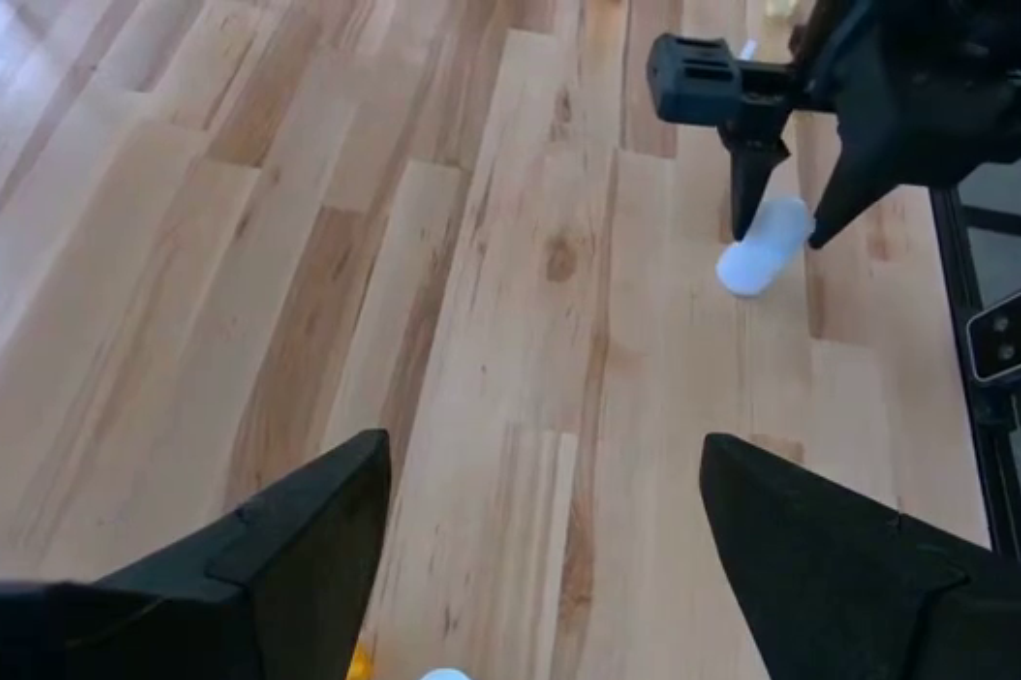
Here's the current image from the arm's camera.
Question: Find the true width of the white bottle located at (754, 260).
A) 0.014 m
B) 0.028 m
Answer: B

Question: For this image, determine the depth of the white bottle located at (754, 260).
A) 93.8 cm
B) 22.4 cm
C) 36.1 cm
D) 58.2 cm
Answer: C

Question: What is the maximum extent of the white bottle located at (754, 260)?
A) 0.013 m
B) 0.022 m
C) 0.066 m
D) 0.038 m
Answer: C

